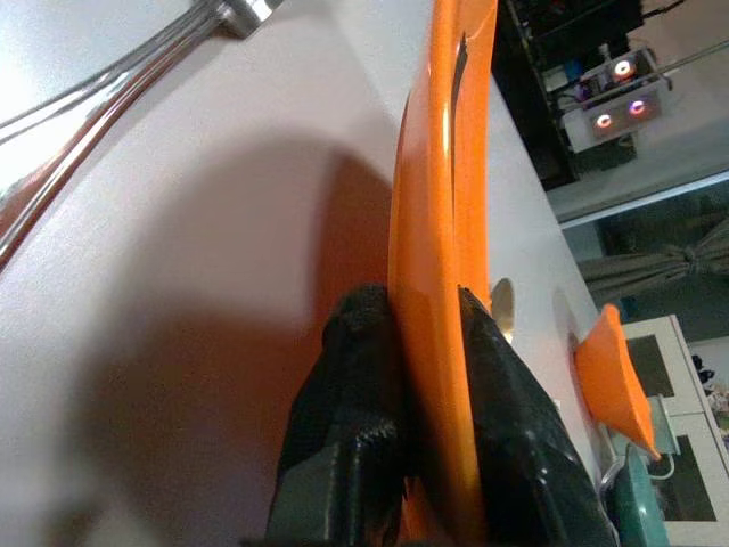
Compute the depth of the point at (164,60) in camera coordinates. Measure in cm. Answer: 12.2 cm
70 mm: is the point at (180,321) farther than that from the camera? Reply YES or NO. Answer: YES
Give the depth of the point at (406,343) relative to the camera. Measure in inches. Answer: 2.8 in
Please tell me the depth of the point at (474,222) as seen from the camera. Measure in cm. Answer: 20.5 cm
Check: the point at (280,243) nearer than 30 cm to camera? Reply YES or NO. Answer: YES
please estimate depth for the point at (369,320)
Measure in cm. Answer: 7.5 cm
